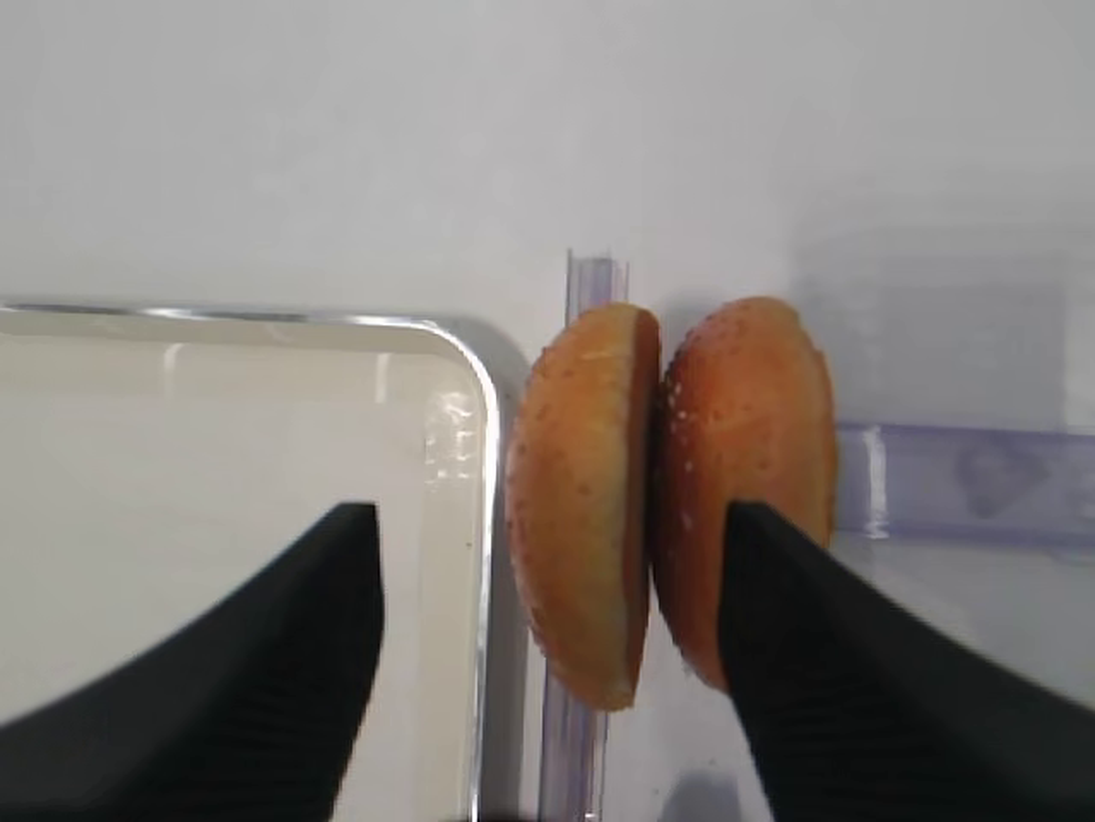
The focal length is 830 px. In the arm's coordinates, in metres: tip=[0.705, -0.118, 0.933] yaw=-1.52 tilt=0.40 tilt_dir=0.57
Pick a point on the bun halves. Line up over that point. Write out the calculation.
Bun halves: at (676, 499)
Going straight down, the gripper lands at: (586, 513)
Offset right in the picture ≈ 0.015 m
Offset up in the picture ≈ -0.002 m
Picture right, in the arm's axes = (cos(yaw), sin(yaw)) = (cos(-1.52), sin(-1.52)) = (0.051, -0.999)
Picture up, in the arm's axes = (-sin(yaw), cos(yaw)) = (0.999, 0.051)
Move = offset right × picture right + offset up × picture up = 0.015 × (0.051, -0.999) + (-0.002) × (0.999, 0.051) = (-0.001, -0.015) m
New position = tip + move = (0.705, -0.118) + (-0.001, -0.015) = (0.704, -0.133) m
Length of the move = √((-0.001)² + (-0.015)²) = 0.015 m
Lined up already (within 0.02 m)? 0.015 < 0.02, so yes
